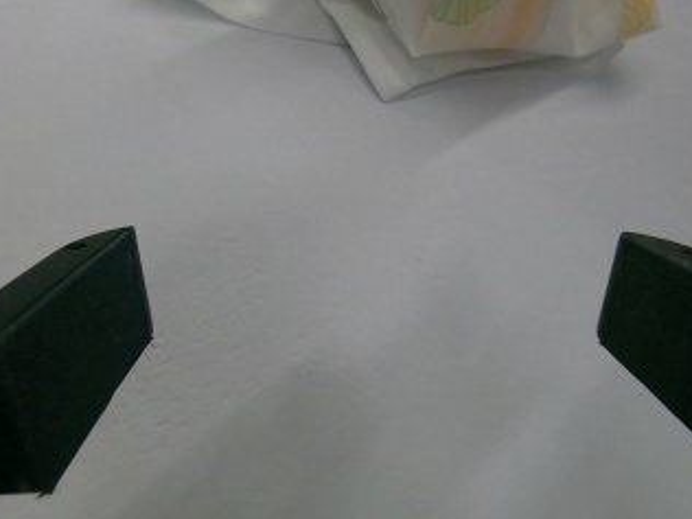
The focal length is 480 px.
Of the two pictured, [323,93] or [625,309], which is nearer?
[625,309]

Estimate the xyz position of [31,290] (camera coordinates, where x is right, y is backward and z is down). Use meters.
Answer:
(-0.045, -0.068, 0.004)

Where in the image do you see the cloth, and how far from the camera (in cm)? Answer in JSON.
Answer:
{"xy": [467, 29], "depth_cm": 19.7}

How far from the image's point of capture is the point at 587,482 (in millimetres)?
129

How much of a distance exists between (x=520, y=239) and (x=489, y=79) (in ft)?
0.313

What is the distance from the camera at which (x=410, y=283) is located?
162 millimetres

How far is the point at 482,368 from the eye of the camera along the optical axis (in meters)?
0.146

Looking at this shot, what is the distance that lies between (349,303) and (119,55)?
0.571 feet

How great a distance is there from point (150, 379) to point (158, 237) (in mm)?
53

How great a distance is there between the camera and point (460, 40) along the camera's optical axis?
0.658 feet

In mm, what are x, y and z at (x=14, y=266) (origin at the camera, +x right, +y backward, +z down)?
(-113, -160, 2)

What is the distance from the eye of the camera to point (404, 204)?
18.2cm

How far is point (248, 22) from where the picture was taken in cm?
24.7

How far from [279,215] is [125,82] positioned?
109 millimetres

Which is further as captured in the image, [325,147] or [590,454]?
[325,147]

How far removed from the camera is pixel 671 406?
0.080 m

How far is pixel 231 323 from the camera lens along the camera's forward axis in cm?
15.1

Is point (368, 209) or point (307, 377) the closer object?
point (307, 377)
